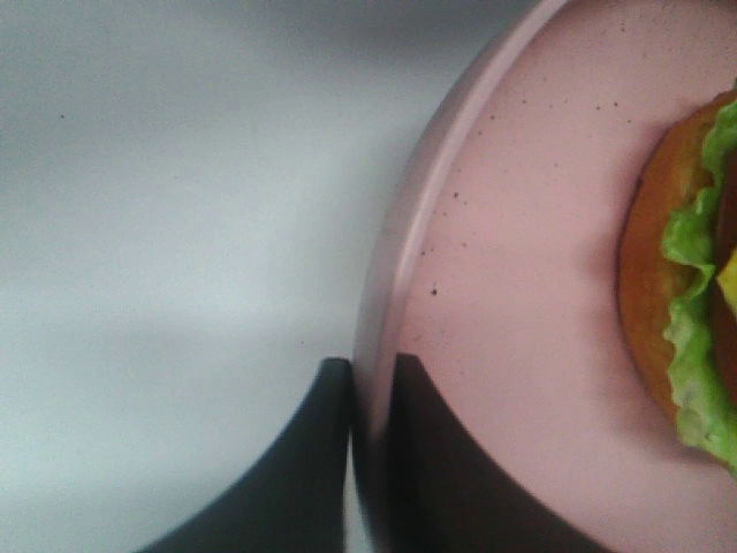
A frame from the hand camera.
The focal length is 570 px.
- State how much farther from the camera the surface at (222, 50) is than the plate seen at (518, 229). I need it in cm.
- 6.1 centimeters
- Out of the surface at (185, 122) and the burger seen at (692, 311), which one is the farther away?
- the surface at (185, 122)
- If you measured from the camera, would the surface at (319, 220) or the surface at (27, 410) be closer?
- the surface at (27, 410)
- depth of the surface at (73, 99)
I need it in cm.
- 17.6 centimeters
